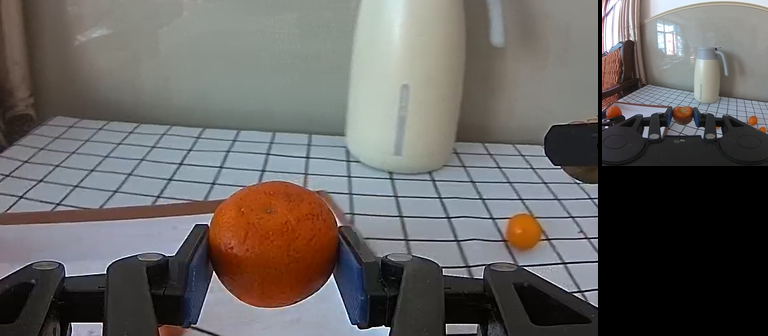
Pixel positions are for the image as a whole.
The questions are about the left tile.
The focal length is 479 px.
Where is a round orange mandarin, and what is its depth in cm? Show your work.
Position in the image: (273, 243)
Edges: (209, 244), (338, 244)
Size in the image = 338 - 209 = 129 px
Real size ≈ 3.7 cm
Distance = focal length * real size / size in the image = 479 * 3.7 / 129 = 13.7 cm
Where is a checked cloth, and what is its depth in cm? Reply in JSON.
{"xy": [434, 211], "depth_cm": 44.5}
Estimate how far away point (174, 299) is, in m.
0.098
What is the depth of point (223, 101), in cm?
67.1
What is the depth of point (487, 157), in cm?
56.6
